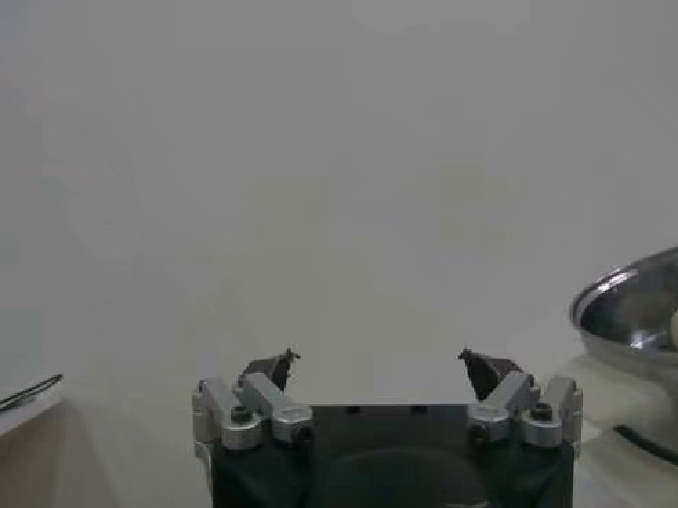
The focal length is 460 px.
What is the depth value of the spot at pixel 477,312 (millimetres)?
623 mm

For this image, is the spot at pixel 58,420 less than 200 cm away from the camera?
yes

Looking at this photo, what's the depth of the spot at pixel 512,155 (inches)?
23.4 in

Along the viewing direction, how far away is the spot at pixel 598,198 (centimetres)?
59.3 cm

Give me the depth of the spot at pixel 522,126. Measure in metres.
0.588 m

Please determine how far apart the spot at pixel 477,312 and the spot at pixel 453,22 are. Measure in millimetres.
384 mm

